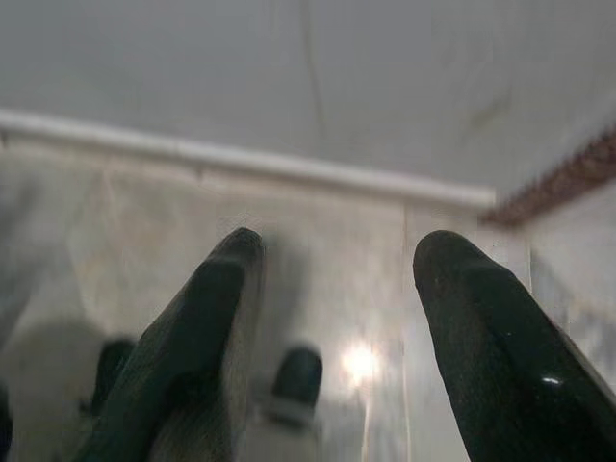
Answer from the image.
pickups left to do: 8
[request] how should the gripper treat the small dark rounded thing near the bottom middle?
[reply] close in on it slowly and grip it gently, since it's hard to tell what it's made of.
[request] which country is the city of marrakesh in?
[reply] marrakesh is in morocco.
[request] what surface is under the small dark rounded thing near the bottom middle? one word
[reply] floor
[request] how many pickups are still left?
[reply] 8 pickups left
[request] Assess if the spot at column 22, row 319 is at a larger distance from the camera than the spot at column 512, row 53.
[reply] Yes
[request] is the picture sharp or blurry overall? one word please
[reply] blurry
